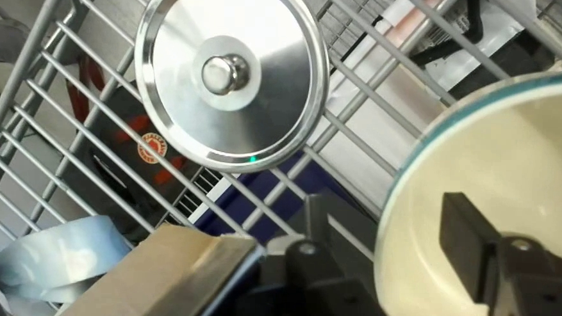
point (517, 304)/point (284, 283) farther from lens - Point (284, 283).
the steel lid seen at (232, 64) z distance from camera - 22.7 centimeters.
viewer distance to point (323, 306) - 9.4 centimeters.
camera depth of point (245, 304) - 11.2 centimeters.
distance camera to point (21, 297) - 31.6 centimeters.
estimated depth of point (271, 74) - 22.5 centimeters.
